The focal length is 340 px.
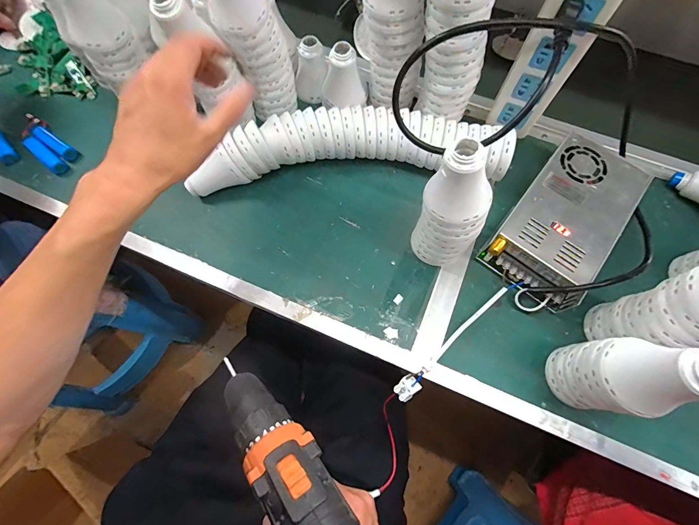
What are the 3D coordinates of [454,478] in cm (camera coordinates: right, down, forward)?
(30.8, 63.4, 99.6)

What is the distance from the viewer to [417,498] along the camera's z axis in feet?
3.216

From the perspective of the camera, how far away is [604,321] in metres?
0.383

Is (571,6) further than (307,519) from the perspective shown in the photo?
Yes

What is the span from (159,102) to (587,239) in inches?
17.88

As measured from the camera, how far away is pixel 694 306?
0.933 ft

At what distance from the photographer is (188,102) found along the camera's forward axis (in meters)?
0.277

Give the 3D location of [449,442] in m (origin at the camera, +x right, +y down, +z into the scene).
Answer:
(0.316, 0.565, 1.070)

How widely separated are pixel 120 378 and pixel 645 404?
3.556ft

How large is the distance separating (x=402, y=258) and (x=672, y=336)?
10.55 inches

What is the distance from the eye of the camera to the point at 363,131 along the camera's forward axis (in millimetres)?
432

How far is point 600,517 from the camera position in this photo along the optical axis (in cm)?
49.8

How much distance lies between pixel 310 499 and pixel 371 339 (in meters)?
0.189

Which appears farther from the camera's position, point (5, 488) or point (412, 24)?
point (5, 488)

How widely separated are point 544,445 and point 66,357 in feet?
3.765

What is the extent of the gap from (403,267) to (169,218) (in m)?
0.317

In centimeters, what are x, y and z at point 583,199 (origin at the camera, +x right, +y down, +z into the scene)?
(28.2, -7.5, 41.0)

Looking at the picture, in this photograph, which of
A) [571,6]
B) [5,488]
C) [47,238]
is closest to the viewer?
[47,238]

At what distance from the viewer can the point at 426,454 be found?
1.029 meters

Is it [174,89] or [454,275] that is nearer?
[174,89]

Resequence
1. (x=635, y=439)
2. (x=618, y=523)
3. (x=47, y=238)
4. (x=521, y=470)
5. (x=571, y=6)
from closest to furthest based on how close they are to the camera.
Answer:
(x=47, y=238)
(x=571, y=6)
(x=635, y=439)
(x=618, y=523)
(x=521, y=470)

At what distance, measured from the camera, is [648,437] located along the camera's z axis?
0.363m

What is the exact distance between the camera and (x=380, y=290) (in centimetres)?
42.0
